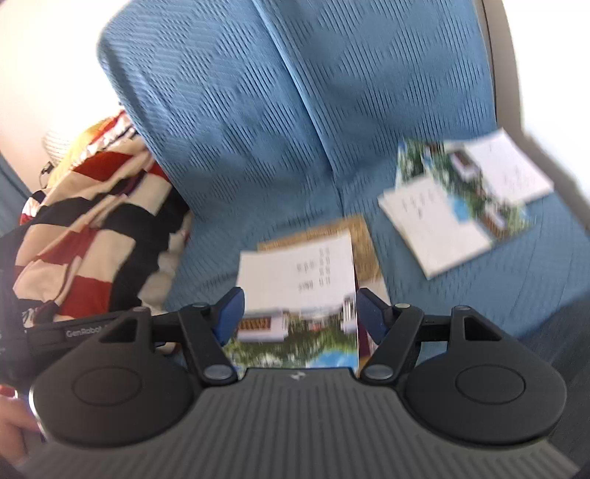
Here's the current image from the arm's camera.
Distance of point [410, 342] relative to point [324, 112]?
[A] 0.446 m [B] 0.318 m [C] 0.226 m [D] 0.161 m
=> A
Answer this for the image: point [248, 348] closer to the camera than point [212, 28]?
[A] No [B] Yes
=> B
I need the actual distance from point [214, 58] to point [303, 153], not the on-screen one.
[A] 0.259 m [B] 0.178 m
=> A
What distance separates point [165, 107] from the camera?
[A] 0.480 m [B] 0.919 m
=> A
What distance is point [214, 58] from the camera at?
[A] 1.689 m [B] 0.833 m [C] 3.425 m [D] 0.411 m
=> D
